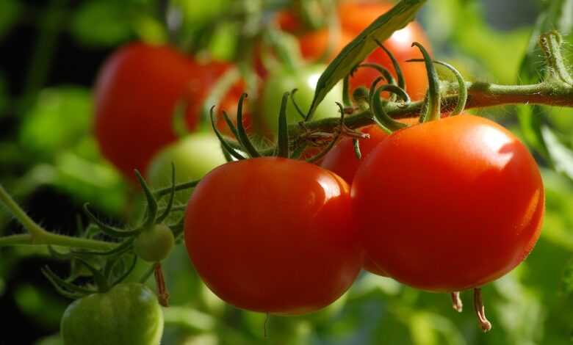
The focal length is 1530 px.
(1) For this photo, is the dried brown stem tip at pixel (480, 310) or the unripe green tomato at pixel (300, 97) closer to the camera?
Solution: dried brown stem tip
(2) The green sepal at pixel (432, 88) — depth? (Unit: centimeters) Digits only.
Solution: 51.0
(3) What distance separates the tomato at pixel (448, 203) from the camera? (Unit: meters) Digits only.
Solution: 0.487
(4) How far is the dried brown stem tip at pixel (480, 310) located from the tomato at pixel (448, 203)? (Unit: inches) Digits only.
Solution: 1.9
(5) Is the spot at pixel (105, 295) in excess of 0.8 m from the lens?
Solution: no
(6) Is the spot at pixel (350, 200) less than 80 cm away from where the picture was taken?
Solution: yes
